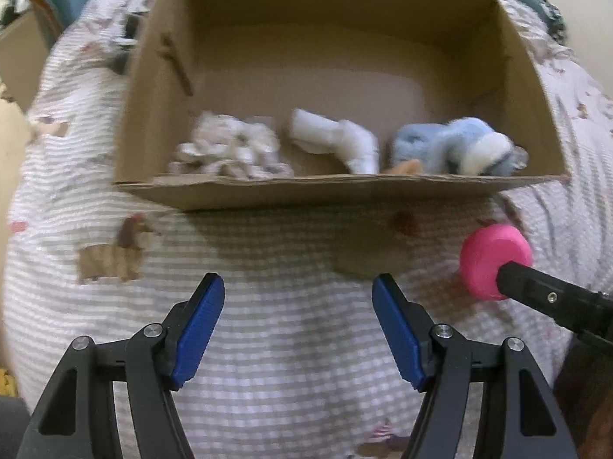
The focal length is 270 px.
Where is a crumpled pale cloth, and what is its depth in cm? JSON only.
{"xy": [231, 148], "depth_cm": 14.4}
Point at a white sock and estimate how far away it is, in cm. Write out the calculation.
Position in the image: (340, 135)
Opposite edges: (290, 118), (379, 161)
Size in the image = √((379 - 290)² + (161 - 118)²) = 99 px
True size ≈ 7.0 cm
Distance from the camera = focal length · true size / size in the image = 270 · 7.0 / 99 = 19.1 cm
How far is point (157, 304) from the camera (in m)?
0.136
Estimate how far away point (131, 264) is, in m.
0.144
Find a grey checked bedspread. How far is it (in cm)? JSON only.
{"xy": [279, 345], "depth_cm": 13.3}
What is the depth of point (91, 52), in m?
0.228
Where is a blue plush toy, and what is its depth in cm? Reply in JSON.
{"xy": [454, 151], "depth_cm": 15.6}
